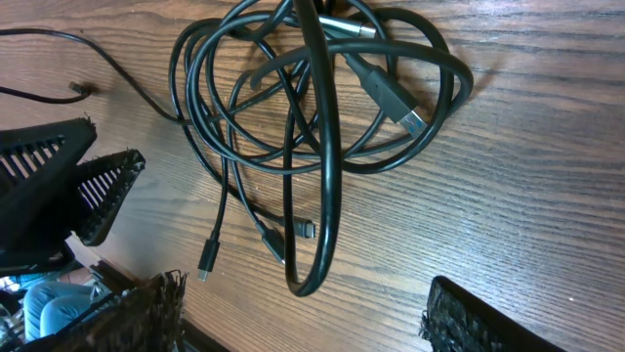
**Question:** Gripper needs to go left or right to reach the small plug @ 211,244?
**Answer:** Relative to the end effector, the small plug @ 211,244 falls on the left.

**Question:** Would a 10 cm advance of the TCP along its approach vector fall short of the small plug @ 211,244? Yes or no?
**Answer:** yes

